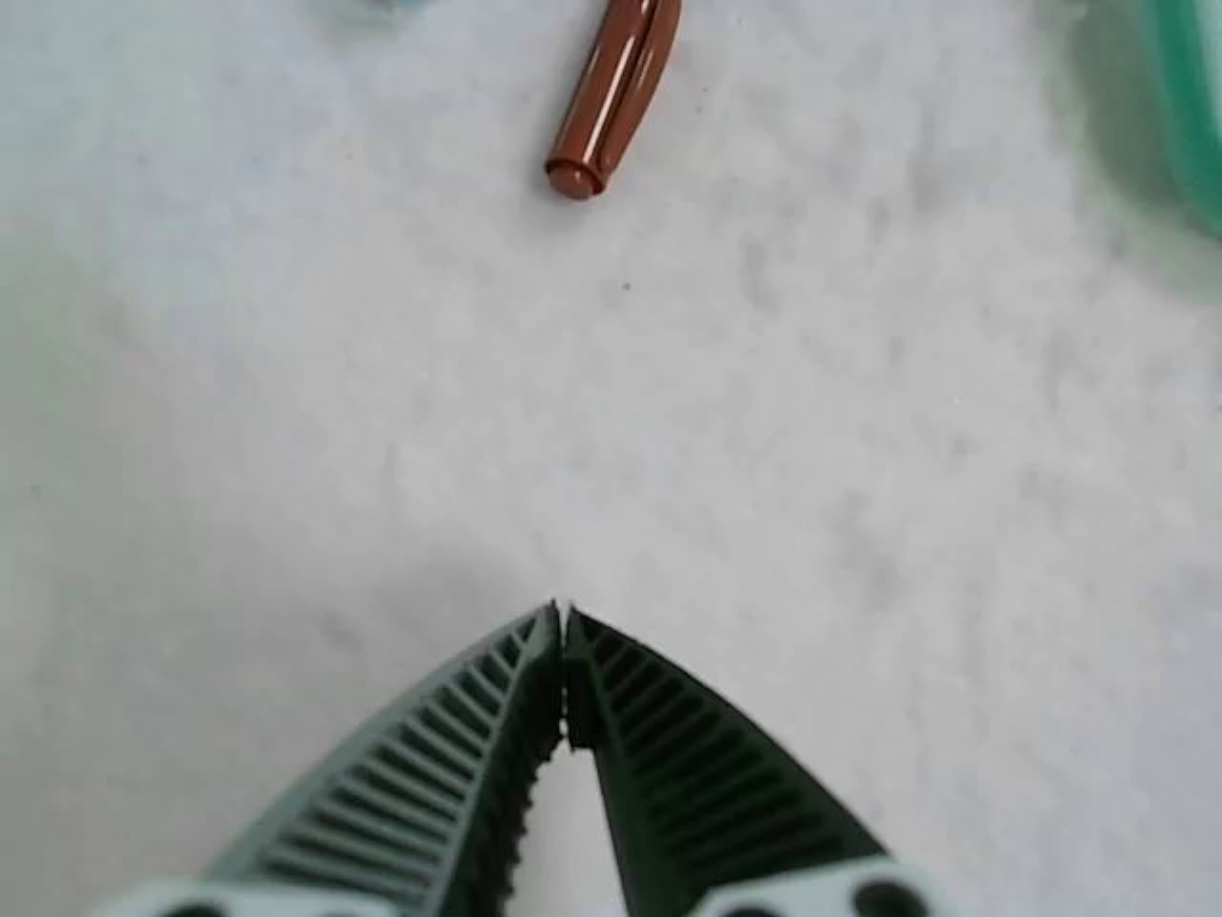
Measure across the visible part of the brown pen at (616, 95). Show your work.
True size: about 1.3 cm
Edge pixels: (578, 81), (648, 108)
Size in the image = sqrt((648 - 578)^2 + (108 - 81)^2) = 75 px
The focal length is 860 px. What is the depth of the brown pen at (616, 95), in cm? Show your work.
Distance = focal length * true size / size in the image = 860 * 1.3 / 75 = 14.9 cm
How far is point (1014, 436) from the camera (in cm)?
14.6
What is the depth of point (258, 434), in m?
0.149
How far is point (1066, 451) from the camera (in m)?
0.145
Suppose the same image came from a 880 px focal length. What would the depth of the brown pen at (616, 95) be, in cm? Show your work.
Distance = focal length * true size / size in the image = 880 * 1.3 / 75 = 15.3 cm
